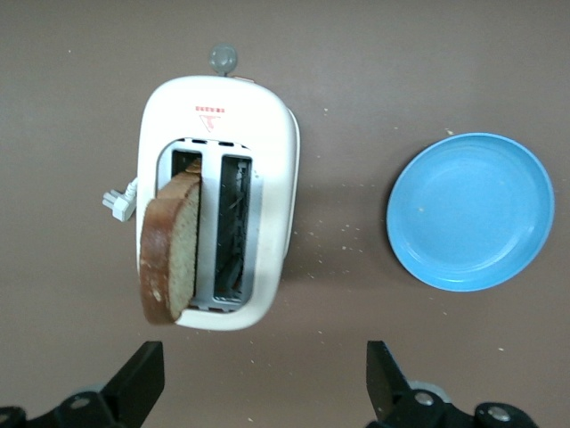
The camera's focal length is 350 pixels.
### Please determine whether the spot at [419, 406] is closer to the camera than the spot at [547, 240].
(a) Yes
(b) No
a

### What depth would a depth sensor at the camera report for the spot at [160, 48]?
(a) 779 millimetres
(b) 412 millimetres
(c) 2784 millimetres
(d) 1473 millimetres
b

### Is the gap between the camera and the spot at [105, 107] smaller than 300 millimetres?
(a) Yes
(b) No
b

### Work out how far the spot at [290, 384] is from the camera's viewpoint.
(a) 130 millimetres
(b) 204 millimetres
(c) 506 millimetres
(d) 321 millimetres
c

